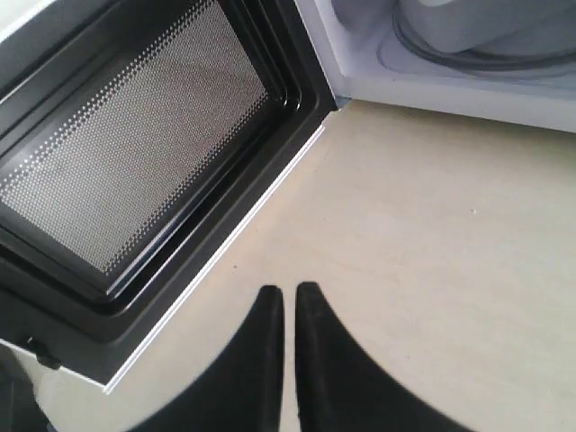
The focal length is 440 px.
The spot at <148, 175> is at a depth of 34.9 centimetres.
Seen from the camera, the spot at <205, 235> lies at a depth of 39.3 centimetres.
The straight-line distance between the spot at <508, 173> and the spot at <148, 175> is 29.2 centimetres.
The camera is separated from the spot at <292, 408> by 31.8 centimetres.
